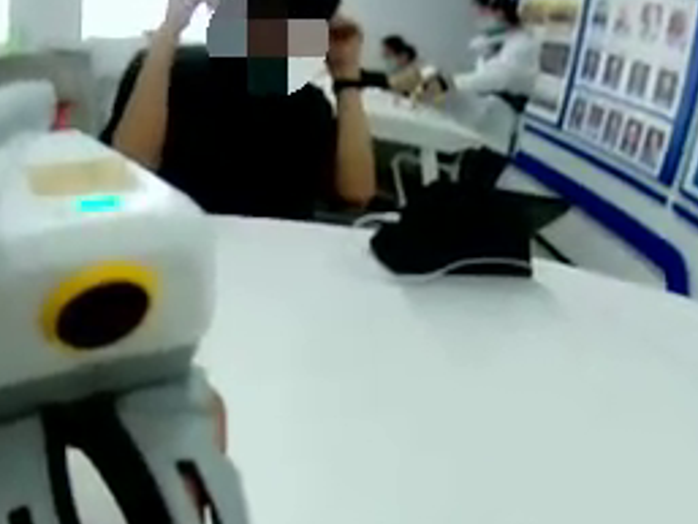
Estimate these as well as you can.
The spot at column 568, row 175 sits 3.51 meters from the camera.
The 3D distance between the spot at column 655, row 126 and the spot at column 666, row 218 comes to 0.51 meters.
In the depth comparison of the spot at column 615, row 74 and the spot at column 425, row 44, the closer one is the spot at column 615, row 74.
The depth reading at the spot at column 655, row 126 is 2.72 meters.
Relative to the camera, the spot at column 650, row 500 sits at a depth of 0.37 meters.
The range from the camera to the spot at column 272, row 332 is 0.46 meters.
